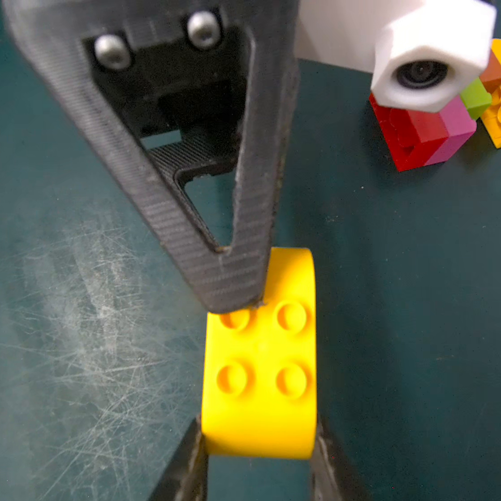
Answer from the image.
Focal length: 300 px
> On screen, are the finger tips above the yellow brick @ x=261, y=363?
no
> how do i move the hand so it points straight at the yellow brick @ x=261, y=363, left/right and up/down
3 mm to the right, 24 mm up
